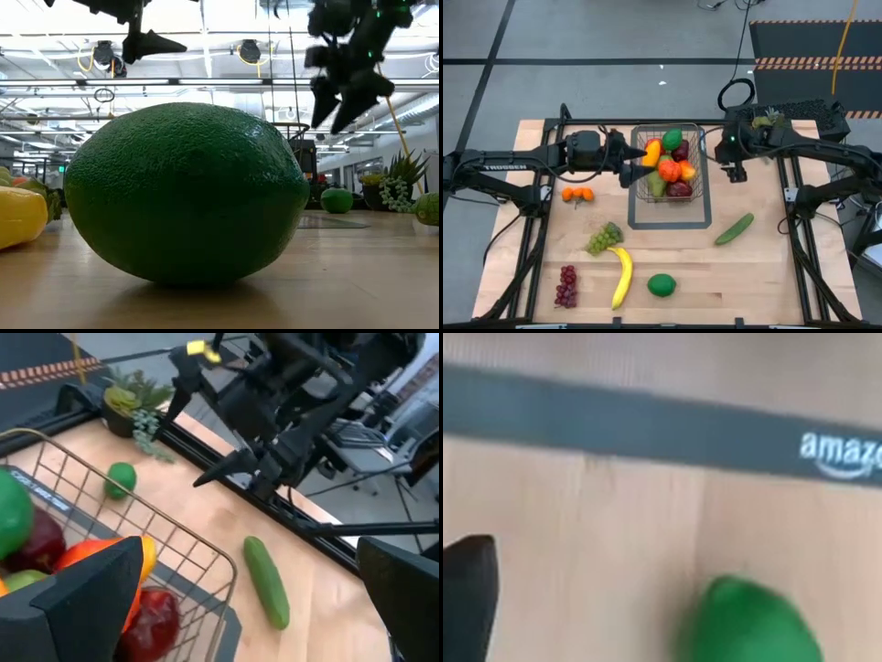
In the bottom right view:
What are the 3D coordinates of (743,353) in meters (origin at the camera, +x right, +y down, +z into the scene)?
(0.031, -0.057, 0.265)

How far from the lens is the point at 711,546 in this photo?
10.34 inches

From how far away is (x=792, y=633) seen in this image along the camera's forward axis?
227 millimetres

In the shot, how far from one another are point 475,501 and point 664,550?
0.071 m

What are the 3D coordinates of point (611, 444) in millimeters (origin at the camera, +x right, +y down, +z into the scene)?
(-19, -20, 248)

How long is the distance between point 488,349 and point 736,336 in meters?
0.095

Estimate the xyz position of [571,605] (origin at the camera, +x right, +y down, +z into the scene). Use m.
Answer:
(-0.032, 0.038, 0.246)

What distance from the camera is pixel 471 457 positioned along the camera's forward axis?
9.12 inches

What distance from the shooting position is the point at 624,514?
0.251 meters

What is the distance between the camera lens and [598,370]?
246 millimetres

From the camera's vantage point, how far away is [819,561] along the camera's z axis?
279mm

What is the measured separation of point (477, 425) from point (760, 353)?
11.2 cm

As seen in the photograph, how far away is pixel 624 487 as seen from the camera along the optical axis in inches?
9.86

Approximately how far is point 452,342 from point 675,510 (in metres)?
0.099

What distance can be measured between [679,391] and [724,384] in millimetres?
19

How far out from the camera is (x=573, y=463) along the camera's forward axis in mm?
244

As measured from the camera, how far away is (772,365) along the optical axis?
26.9cm

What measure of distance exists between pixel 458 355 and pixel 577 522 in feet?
0.233
